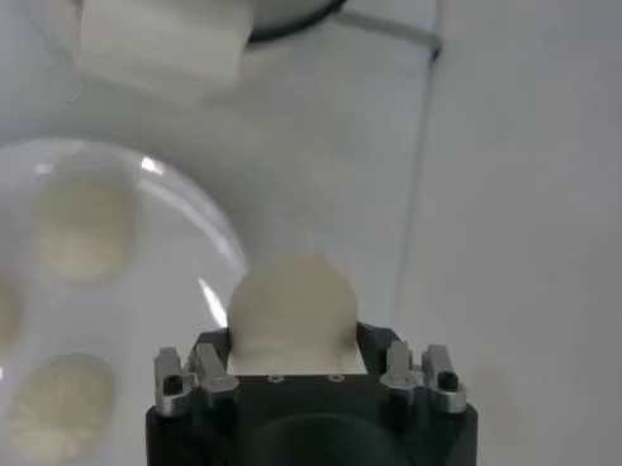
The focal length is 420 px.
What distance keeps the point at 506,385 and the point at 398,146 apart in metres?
0.283

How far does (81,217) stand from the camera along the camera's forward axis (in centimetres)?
35.4

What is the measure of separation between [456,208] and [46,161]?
1.348 ft

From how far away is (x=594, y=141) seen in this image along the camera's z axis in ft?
1.540

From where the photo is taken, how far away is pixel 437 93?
527 millimetres

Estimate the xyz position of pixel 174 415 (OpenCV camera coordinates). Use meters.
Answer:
(-0.047, 0.062, 0.139)

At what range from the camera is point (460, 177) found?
50.0 cm

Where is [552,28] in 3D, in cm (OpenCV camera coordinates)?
(29.9, -25.4, 54.6)

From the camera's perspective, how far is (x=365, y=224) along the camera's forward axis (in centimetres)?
49.5

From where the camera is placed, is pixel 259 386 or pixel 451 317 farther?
pixel 451 317

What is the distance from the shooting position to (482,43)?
53.7cm

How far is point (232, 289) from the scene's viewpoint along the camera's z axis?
1.340 feet

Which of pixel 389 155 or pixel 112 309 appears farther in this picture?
pixel 389 155

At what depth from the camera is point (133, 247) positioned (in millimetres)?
375

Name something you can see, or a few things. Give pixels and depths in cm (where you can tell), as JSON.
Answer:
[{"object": "plate", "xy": [210, 227], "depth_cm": 39.7}, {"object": "held bun", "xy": [291, 308]}]

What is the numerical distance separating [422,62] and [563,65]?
17.4 cm

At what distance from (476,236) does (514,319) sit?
0.098m

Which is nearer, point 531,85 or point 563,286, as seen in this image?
point 563,286
